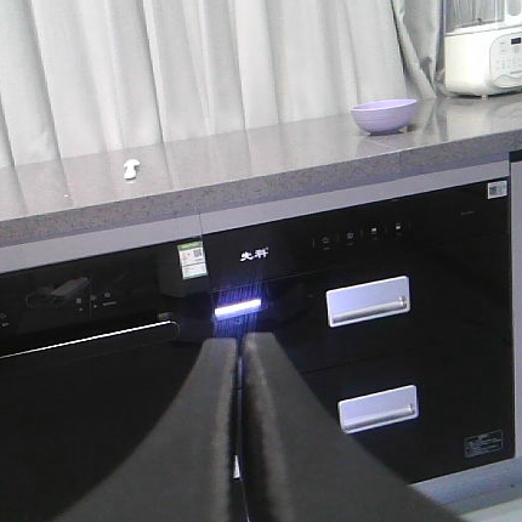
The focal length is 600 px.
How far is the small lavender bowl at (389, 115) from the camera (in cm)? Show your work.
Physical span ≈ 11.9 cm
Endpoints: (354, 120), (415, 113)
Span in the image = √((415 - 354)² + (120 - 113)²) = 61 px
Distance = focal length · physical span / span in the image = 600 · 11.9 / 61 = 117.0 cm
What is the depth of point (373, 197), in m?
1.096
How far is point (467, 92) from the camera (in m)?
1.589
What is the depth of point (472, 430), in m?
1.277
